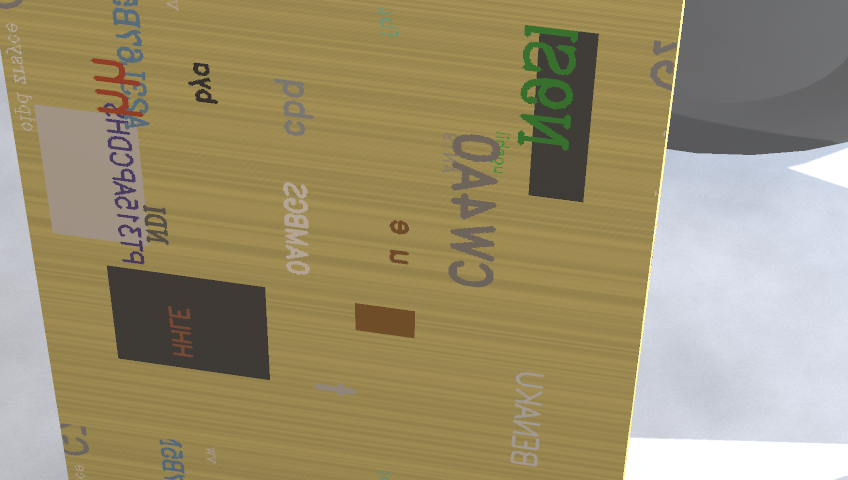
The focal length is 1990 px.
Distance, the surface at (689, 67) to the surface at (419, 3) in centimetres?
39.5
Can you tell how far the surface at (597, 170) is from the camera in centimetres?
54.1
does the camera sit more than 110 centimetres from the surface at (500, 395)
no
